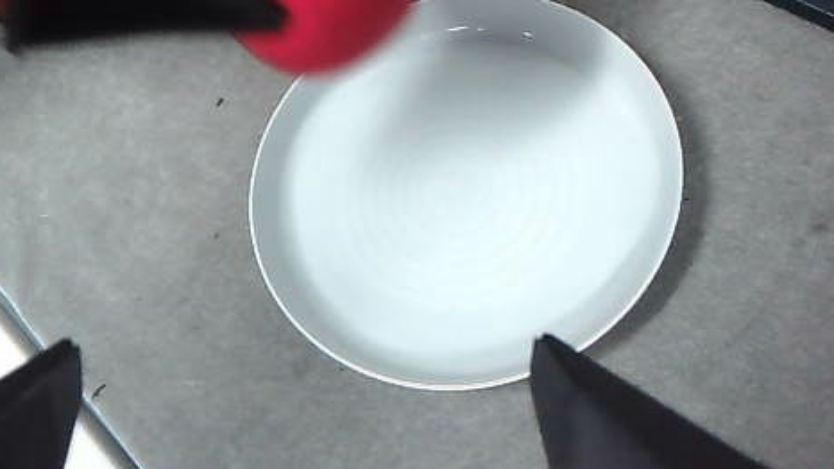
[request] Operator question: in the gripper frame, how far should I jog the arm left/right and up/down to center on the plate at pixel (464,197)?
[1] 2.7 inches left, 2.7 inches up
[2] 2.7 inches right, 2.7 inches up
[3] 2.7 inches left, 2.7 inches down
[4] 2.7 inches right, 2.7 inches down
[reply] 4
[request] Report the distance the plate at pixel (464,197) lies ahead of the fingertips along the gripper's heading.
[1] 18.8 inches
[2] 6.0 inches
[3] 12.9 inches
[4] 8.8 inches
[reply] 4
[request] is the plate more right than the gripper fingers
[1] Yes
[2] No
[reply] 1
